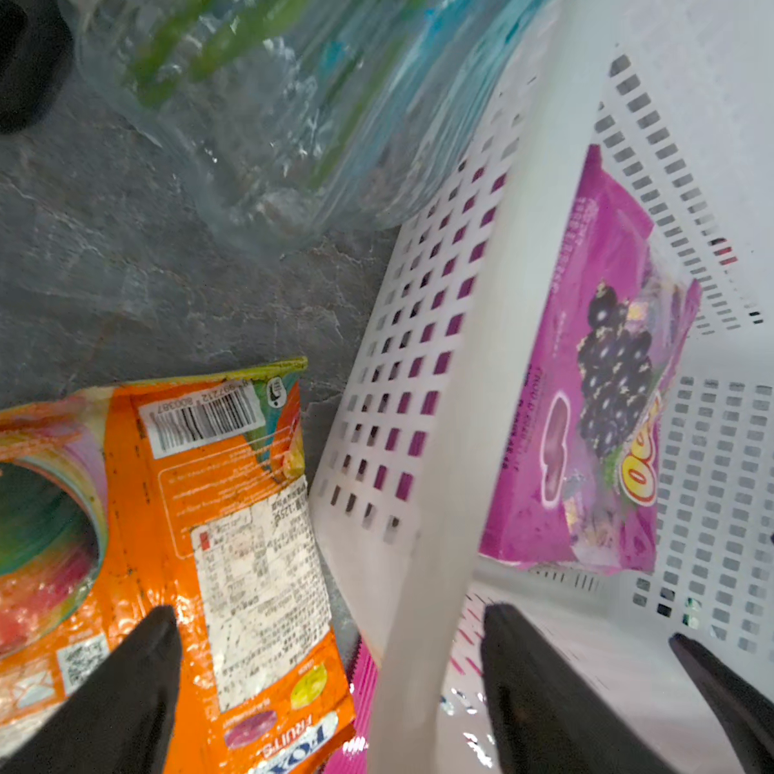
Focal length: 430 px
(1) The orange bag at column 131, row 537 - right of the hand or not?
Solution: no
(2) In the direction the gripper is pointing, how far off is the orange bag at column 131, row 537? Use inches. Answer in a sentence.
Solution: For the fingertips to be even with the orange bag at column 131, row 537, the arm must advance 1.1 inches.
